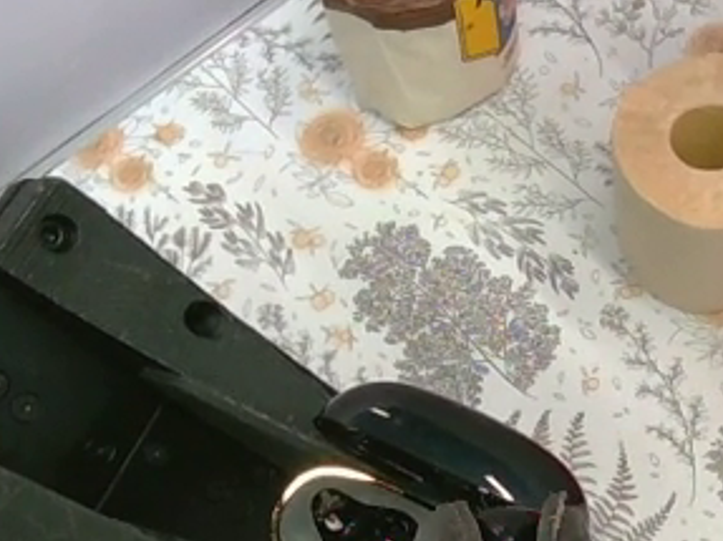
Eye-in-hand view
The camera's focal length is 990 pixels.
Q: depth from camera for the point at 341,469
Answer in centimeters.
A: 18.5 centimeters.
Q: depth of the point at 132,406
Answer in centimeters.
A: 23.1 centimeters.
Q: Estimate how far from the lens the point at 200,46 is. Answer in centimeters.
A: 82.0 centimeters.
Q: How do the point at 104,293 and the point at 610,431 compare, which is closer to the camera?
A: The point at 104,293.
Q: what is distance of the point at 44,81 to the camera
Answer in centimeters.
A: 77.1 centimeters.
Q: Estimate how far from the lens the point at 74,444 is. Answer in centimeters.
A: 22.4 centimeters.
